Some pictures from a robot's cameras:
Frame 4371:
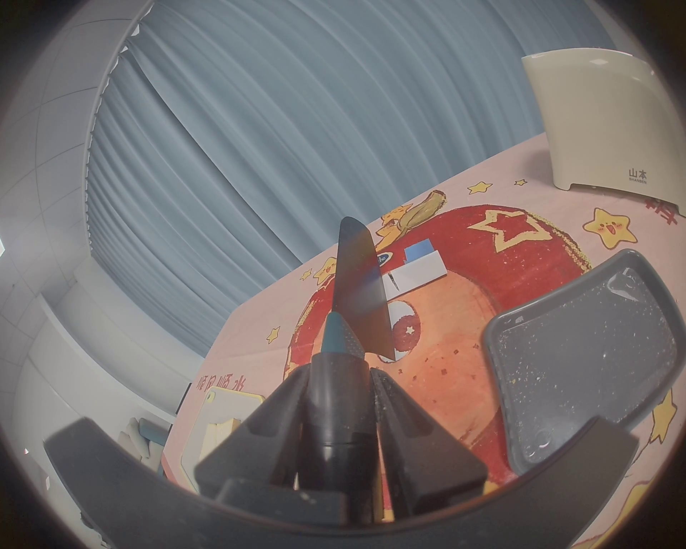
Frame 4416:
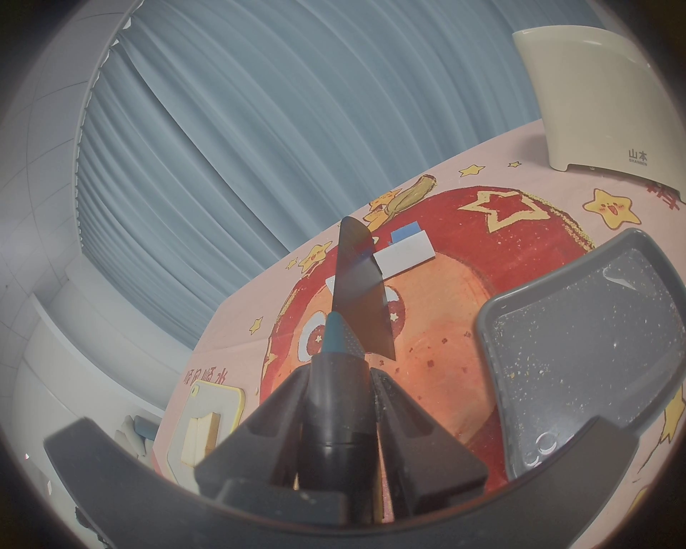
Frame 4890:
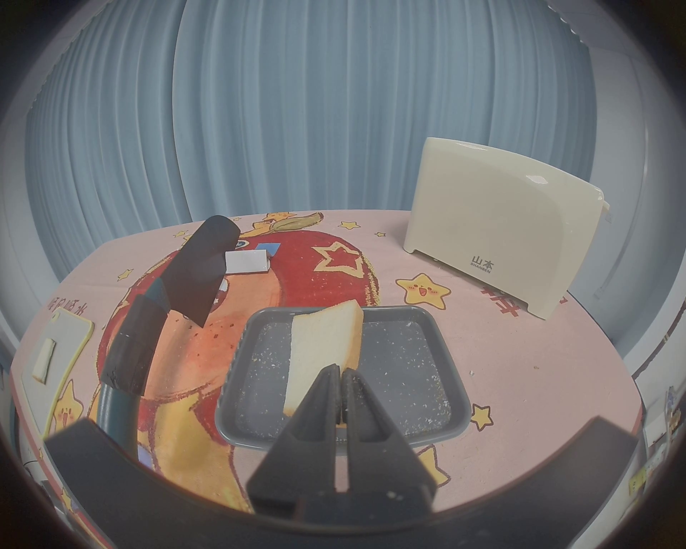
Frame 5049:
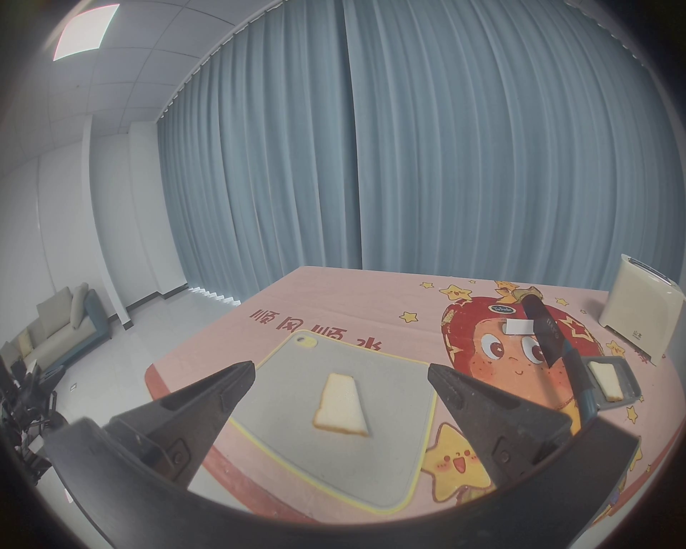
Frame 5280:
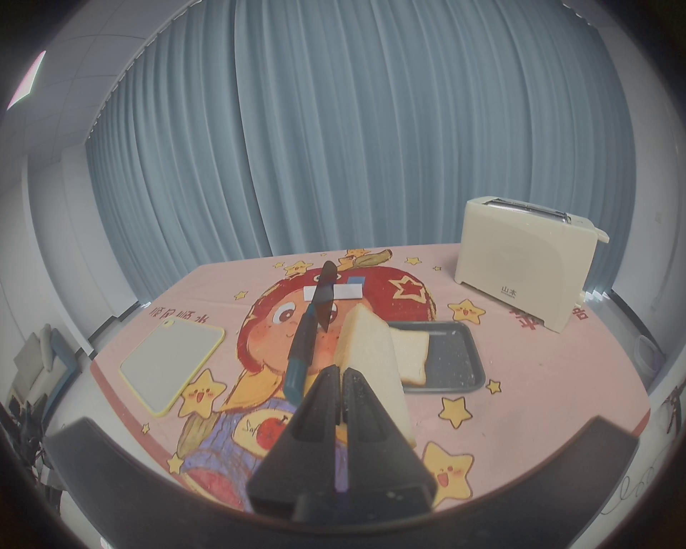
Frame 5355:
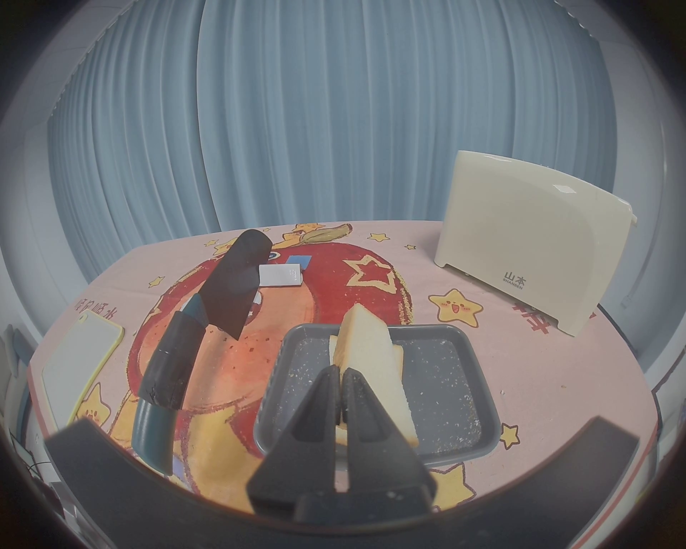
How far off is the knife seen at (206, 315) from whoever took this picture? 12.6 centimetres.
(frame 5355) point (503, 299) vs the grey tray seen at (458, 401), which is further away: That would be point (503, 299).
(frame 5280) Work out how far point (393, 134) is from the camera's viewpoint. 74.9 centimetres or so.
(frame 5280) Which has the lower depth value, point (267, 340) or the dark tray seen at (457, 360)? The dark tray seen at (457, 360) is in front.
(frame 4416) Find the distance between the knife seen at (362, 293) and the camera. Estimated at 12.9 centimetres.
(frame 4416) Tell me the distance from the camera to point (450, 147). I'd say 64.7 centimetres.
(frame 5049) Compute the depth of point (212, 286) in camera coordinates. I'd estimate 215.7 centimetres.
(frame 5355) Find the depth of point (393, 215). Close to 91.5 centimetres.
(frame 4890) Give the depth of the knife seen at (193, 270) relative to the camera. Around 14.6 centimetres.
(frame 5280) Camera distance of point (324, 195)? Maybe 96.3 centimetres.
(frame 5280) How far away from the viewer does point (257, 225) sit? It's 109.5 centimetres away.
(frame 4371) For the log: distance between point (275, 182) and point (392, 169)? Around 56.3 centimetres, point to point.
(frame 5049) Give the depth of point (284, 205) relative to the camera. 128.6 centimetres, roughly.
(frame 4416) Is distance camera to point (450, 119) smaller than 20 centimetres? no
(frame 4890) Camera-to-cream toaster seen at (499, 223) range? About 15.8 centimetres from the camera.
